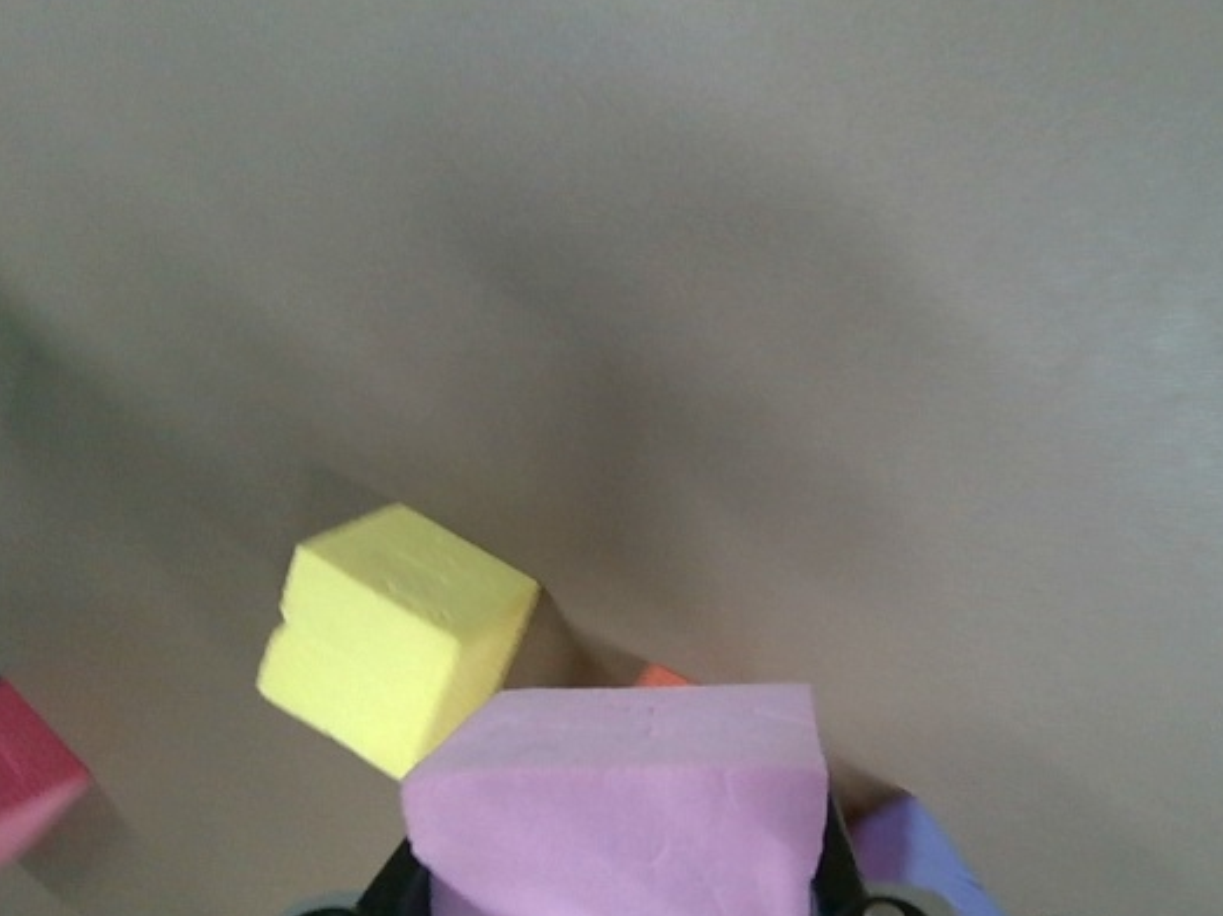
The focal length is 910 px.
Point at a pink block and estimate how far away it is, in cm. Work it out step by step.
Location: (617, 837)
Edges: (434, 871), (814, 871)
Span in pixels = 814 - 434 = 380 px
Actual span ~ 5.5 cm
Depth = focal length * actual span / span in pixels = 910 * 5.5 / 380 = 13.2 cm
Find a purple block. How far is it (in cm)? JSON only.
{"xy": [903, 846], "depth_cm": 28.8}
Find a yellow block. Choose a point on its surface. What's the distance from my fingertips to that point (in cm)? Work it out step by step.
Where the fingertips would meet: pixel (632, 830), depth ~ 16.4 cm
Yellow block: pixel (397, 638), depth ~ 28.5 cm
Ahead = object depth - fingertip depth = 28.5 - 16.4 = 12.1 cm
Right of the fingertips ~ -8.2 cm
Down from the fingertips ~ -1.6 cm
Distance = sqrt(ahead**2 + right**2 + down**2) = sqrt(12.1**2 + (-8.2)**2 + (-1.6)**2) = 14.7 cm
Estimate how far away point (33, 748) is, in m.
0.41
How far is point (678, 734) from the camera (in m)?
0.14
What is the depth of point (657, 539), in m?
0.32
